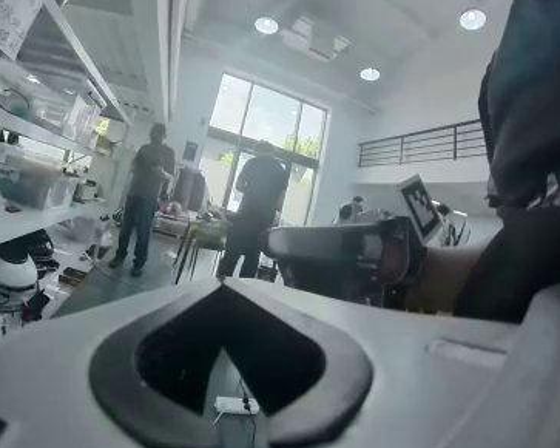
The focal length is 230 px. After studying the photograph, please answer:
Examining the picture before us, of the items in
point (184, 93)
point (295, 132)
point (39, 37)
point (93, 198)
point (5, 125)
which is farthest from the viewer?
point (295, 132)

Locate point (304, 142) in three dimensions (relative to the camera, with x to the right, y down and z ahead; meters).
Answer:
(0.743, -2.188, 6.295)

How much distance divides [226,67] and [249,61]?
654 mm

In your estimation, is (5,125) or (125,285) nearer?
(5,125)

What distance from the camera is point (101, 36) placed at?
1660 millimetres

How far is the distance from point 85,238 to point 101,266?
548 mm

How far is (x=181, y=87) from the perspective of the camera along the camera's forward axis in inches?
175.11

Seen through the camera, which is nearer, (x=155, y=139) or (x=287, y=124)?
(x=155, y=139)

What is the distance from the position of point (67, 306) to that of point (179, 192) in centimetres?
348.3

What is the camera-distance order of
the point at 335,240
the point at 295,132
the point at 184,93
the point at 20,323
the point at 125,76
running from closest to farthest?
the point at 335,240 < the point at 20,323 < the point at 125,76 < the point at 184,93 < the point at 295,132

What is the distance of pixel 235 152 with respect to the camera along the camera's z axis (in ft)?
17.949

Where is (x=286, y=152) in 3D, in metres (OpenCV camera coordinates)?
(0.213, -1.893, 6.131)

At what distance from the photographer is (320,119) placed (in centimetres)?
634.7

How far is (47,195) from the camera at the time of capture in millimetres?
830

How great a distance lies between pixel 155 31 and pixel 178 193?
3317 mm

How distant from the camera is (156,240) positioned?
3.491 metres

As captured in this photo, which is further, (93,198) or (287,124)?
(287,124)

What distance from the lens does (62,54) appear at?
1.931ft

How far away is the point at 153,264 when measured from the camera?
2.553 m

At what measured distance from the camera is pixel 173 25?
1759 mm

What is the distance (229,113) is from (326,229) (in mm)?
5856

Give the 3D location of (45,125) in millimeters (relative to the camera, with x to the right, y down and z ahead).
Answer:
(-970, -371, 598)

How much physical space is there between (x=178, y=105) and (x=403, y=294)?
563.2 centimetres
